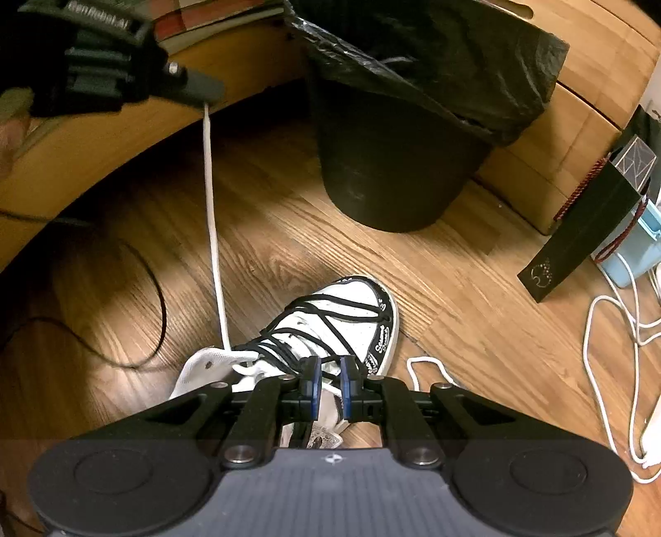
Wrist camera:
Query: What depth would a depth sensor at the camera report for the bag liner at pixel (x=384, y=165)? I need it in centimeters.
Result: 28.1 centimetres
Query: Am I right that the white high-top shoe at pixel (x=331, y=314) is closer to the camera than the spot at pixel (x=456, y=46), or not?
Result: No
Query: How far is the spot at pixel (x=548, y=223) away from the spot at pixel (x=467, y=154)? I need it in centimeters.
Result: 25.5 centimetres
Query: How far away from the viewer does the black box at pixel (x=578, y=236) sit? I need it in centimeters.
Result: 25.3 centimetres
Query: Of the spot at pixel (x=318, y=99) and the spot at pixel (x=516, y=347), which is a longer way from the camera?
Result: The spot at pixel (x=516, y=347)
Query: Which of these is closer to the viewer: the spot at pixel (x=467, y=154) or the spot at pixel (x=106, y=306)?
Result: The spot at pixel (x=467, y=154)
Query: At what distance from the camera does the spot at pixel (x=548, y=223) appear? I need it in centimeters.
Result: 39.0 centimetres
